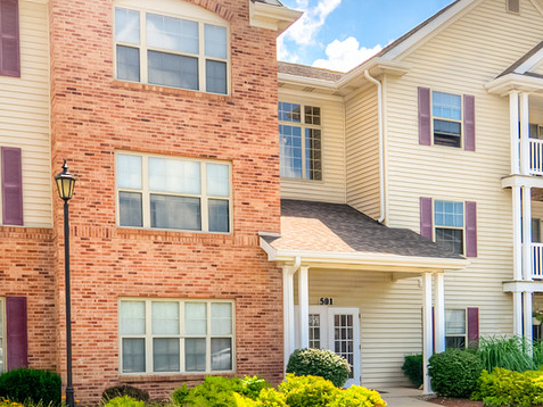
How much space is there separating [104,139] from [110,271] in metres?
2.81

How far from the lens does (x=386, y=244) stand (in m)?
19.1

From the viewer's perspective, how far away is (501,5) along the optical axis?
23314 millimetres

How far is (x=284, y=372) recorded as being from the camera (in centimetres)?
1768

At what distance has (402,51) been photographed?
69.8ft

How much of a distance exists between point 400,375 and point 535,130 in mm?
9507

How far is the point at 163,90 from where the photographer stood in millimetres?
17706

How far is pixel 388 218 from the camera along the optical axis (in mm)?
21044

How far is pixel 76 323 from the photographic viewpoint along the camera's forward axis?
16.5m

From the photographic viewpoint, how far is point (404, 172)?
21.5 metres

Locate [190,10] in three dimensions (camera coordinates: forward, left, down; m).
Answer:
(18.27, 1.75, -4.33)

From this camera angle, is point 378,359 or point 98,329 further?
point 378,359

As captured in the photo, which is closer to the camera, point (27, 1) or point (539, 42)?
point (27, 1)

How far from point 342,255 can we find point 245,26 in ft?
19.0

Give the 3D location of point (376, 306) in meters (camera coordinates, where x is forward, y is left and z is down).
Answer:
(20.82, -2.87, 2.81)

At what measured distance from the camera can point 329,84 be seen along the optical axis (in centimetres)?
2229

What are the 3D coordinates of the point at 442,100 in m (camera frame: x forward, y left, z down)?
(22.16, -4.94, -2.96)

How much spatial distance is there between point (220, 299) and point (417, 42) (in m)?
9.34

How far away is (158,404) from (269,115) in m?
7.04

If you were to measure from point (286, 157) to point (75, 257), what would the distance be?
7.56m
